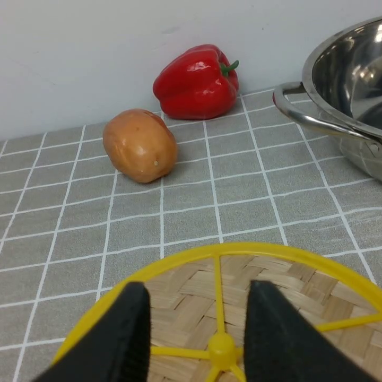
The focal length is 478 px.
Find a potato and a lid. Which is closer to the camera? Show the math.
Potato: pixel (139, 142), depth: about 39.4 cm
Lid: pixel (297, 286), depth: about 28.6 cm
Depths: 28.6 < 39.4
Answer: lid
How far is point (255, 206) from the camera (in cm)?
36.8
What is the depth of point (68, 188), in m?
0.430
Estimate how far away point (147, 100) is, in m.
0.525
